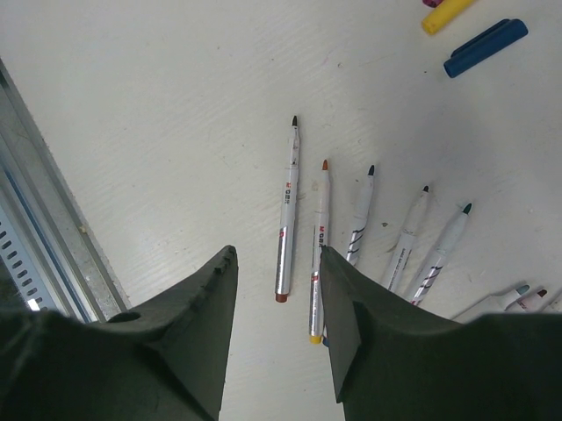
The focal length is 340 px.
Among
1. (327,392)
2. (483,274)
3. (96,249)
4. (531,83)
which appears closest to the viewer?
(531,83)

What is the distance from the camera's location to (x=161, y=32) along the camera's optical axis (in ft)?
0.837

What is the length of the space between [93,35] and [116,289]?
218 mm

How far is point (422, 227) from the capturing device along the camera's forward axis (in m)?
0.226

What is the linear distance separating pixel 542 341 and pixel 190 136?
10.20 inches

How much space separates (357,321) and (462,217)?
6.76 inches

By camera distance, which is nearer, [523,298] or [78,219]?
[523,298]

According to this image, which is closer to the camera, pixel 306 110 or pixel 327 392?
pixel 306 110

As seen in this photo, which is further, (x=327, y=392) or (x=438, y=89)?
(x=327, y=392)

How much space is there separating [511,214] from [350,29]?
15.4cm

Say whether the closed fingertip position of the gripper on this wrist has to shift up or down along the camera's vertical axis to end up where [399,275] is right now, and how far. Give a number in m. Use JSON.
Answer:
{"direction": "down", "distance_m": 0.025}

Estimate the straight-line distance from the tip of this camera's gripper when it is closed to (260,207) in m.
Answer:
0.110

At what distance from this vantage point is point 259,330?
275 mm

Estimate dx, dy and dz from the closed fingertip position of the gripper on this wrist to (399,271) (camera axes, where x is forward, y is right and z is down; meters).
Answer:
(0.081, 0.081, 0.022)

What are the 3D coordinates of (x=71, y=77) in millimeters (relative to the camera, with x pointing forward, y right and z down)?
(284, -177, -114)

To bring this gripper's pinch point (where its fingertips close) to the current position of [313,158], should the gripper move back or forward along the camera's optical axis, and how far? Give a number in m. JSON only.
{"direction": "forward", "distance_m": 0.090}

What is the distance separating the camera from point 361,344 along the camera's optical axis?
7.3 cm

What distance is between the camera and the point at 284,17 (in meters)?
0.228

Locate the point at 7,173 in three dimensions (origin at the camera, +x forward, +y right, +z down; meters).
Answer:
(0.326, -0.265, -0.038)

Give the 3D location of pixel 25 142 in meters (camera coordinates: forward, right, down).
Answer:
(0.313, -0.238, -0.065)

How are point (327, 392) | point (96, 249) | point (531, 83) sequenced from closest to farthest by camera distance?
point (531, 83)
point (327, 392)
point (96, 249)

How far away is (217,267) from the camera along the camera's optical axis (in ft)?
0.369

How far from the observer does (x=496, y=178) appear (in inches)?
8.22

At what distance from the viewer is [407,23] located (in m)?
0.208

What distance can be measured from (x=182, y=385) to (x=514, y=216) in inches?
8.65

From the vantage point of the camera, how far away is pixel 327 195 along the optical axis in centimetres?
23.5

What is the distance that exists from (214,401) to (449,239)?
179 mm
